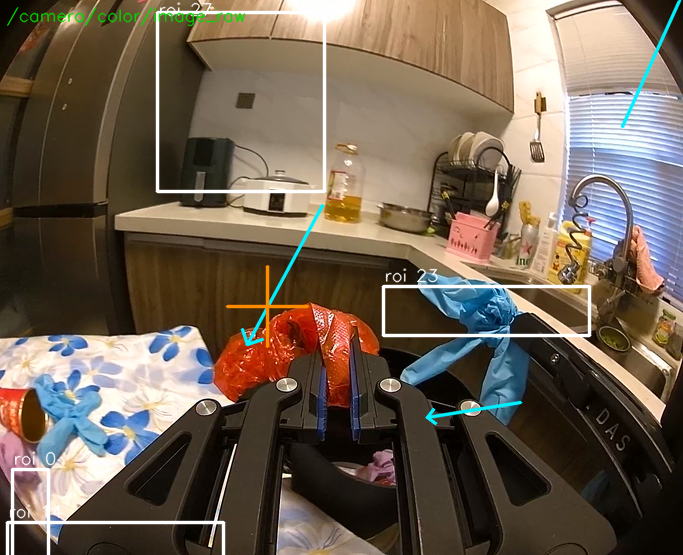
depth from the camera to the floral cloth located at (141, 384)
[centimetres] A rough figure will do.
27

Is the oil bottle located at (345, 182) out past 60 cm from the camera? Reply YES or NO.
YES

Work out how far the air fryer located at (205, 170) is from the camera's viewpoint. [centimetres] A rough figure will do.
89

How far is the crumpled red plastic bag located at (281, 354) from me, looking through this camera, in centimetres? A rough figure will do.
13

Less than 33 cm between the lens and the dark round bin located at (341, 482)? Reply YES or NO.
YES

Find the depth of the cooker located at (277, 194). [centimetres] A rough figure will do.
91

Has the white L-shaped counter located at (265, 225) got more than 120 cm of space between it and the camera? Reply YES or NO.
NO

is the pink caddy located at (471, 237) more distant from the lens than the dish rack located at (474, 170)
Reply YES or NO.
NO

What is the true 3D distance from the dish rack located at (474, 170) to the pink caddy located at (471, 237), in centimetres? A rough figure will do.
44

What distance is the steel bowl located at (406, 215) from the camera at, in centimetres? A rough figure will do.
109

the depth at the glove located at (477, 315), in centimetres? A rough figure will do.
13

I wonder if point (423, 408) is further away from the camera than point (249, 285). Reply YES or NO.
NO

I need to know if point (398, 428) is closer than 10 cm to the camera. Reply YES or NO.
YES

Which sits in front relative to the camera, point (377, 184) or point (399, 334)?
point (399, 334)

